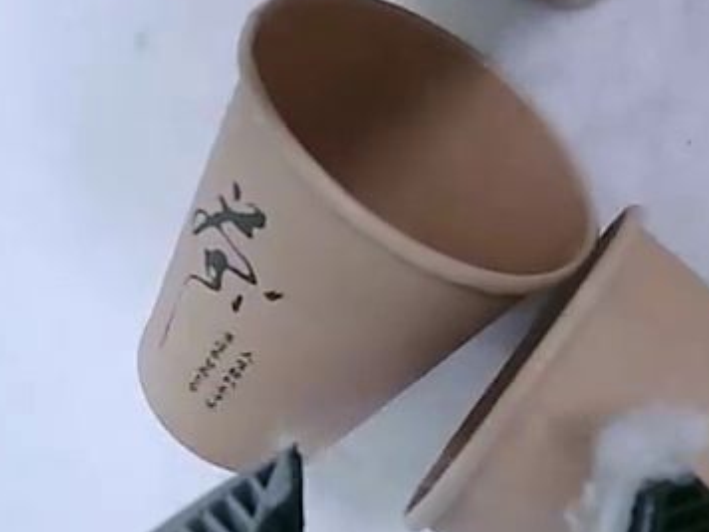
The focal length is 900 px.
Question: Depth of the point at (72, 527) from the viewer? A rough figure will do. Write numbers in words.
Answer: Thirty centimetres.

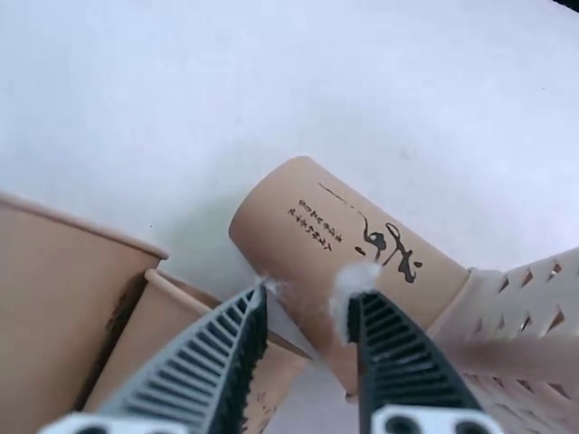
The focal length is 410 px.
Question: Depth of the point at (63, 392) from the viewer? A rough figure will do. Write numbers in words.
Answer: Fourteen centimetres.

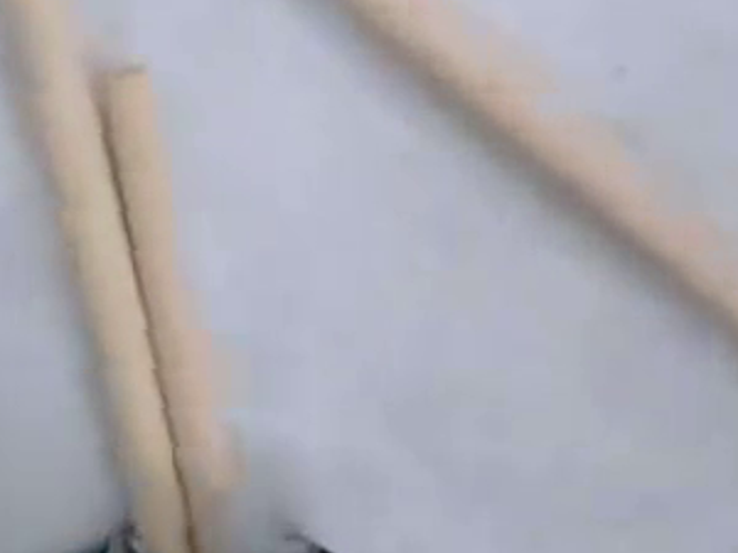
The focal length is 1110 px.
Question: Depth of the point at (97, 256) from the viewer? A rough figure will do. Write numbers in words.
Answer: Ten centimetres.

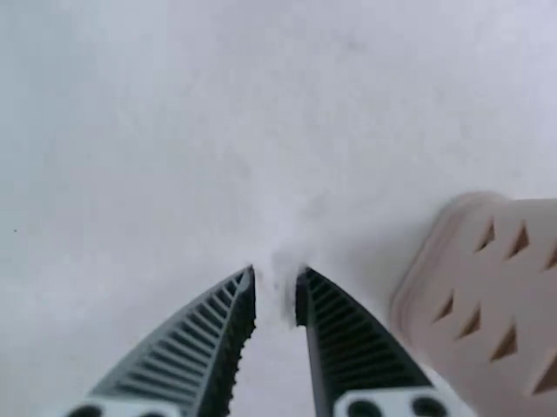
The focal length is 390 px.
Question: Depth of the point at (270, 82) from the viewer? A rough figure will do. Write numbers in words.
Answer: Fifteen centimetres.

